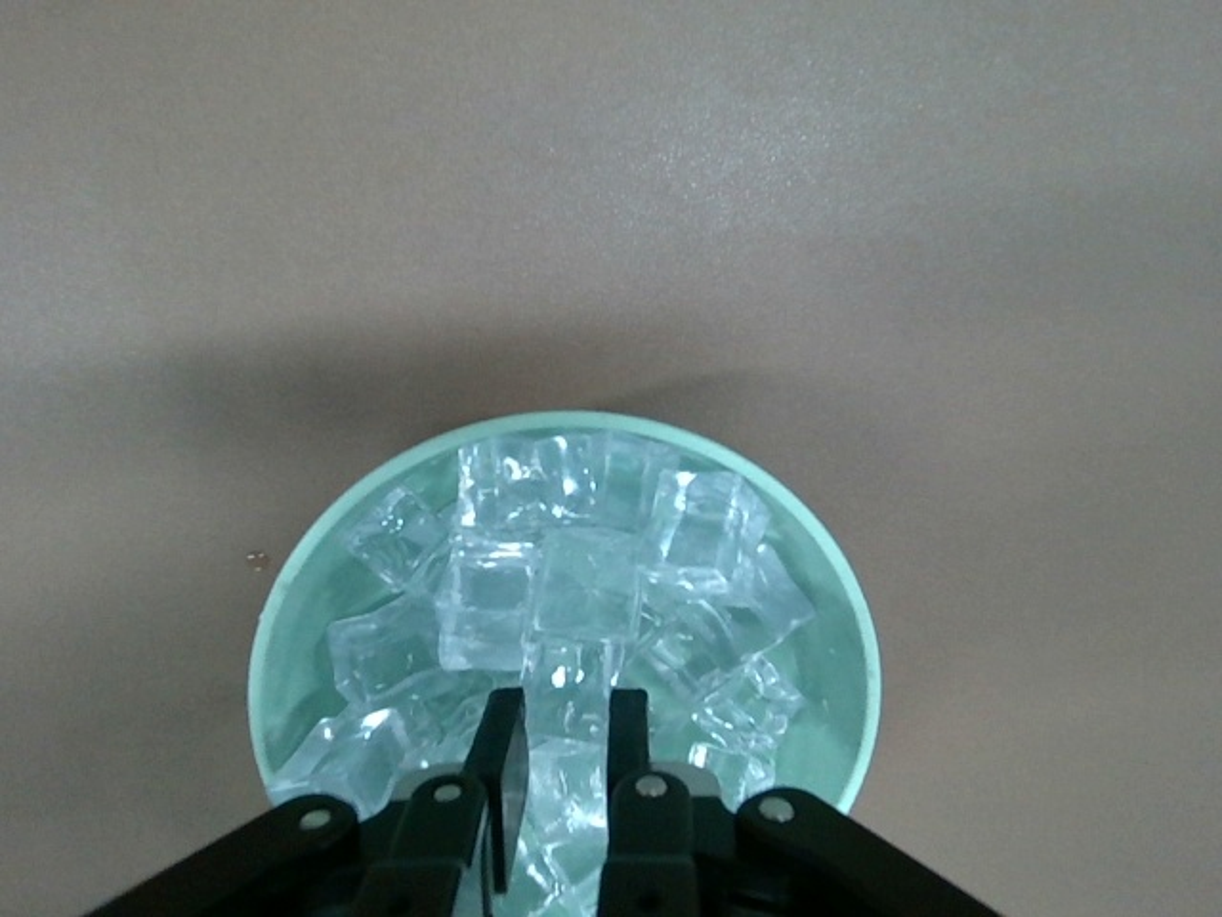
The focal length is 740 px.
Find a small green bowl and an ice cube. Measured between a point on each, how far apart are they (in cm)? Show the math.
Small green bowl: at (325, 583), depth ~ 16.1 cm
Ice cube: at (707, 526), depth ~ 17.1 cm
Gap across the image ~ 8.5 cm
Depth gap = 17.1 - 16.1 = 1.0 cm
Straight-line distance = sqrt(gap across the image**2 + depth gap**2) = sqrt(8.5**2 + 1.0**2) = 8.6 cm
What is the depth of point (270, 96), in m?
0.173
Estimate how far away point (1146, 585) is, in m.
0.214
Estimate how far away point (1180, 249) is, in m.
0.191
